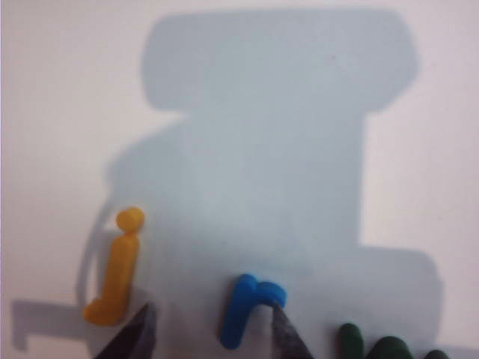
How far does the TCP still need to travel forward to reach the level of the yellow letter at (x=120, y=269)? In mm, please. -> 15 millimetres
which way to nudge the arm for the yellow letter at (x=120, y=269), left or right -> left
